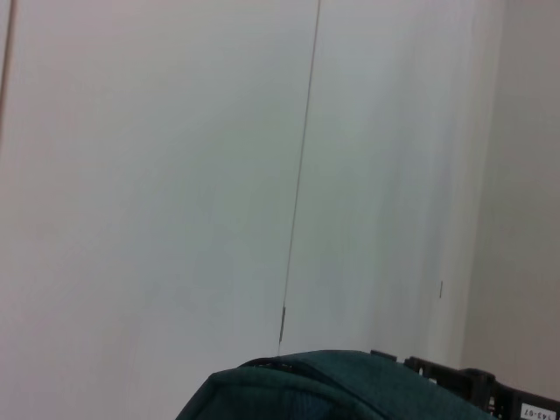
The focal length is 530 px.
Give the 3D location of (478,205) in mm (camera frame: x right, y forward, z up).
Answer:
(582, 1531, 22)

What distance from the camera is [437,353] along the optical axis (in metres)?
1.31

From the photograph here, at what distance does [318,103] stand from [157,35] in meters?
0.29

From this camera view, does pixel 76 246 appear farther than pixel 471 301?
No

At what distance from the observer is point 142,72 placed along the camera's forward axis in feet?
1.37

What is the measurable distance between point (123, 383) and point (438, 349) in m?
1.04

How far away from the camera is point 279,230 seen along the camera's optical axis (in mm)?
624

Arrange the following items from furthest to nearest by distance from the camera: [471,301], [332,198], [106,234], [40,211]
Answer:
[471,301]
[332,198]
[106,234]
[40,211]

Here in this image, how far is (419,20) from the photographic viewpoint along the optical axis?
0.96 m

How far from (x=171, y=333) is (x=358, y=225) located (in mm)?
416

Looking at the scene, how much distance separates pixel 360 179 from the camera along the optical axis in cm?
81.3

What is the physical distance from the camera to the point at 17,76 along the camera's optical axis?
33.0cm

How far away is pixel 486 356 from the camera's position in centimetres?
150.0

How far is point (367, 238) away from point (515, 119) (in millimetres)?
912

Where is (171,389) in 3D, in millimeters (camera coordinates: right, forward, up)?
(-93, 491, -162)

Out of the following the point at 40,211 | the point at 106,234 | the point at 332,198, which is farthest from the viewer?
the point at 332,198

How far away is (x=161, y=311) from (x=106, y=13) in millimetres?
243

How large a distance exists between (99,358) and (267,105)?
0.31 m

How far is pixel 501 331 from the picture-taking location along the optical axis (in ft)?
4.87

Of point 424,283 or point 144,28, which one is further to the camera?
point 424,283

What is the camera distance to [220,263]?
1.748 ft

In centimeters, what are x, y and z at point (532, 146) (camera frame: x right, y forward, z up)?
(72.1, 150.3, 18.6)
